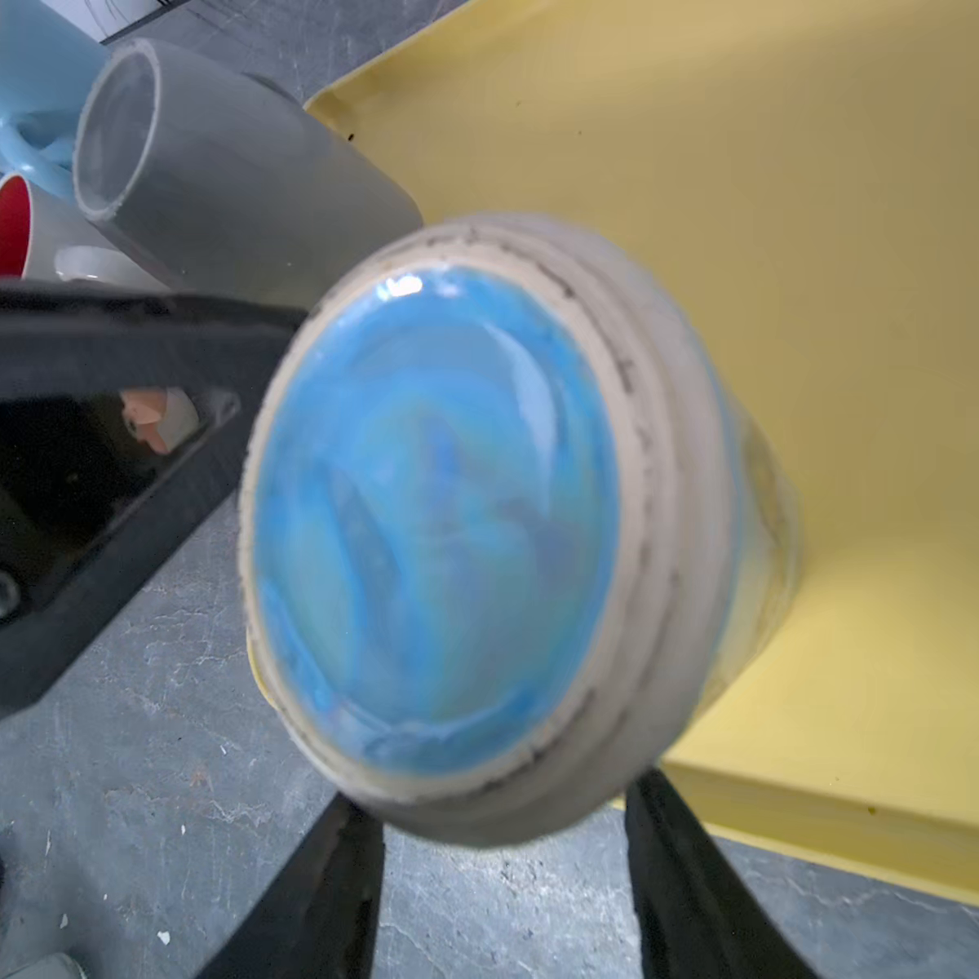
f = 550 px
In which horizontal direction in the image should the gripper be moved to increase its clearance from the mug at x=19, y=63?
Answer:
Right.
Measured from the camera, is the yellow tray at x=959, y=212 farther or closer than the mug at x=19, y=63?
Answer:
Closer.
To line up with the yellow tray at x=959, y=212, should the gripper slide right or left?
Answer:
Right.
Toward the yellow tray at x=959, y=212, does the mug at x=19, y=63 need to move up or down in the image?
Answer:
Down.
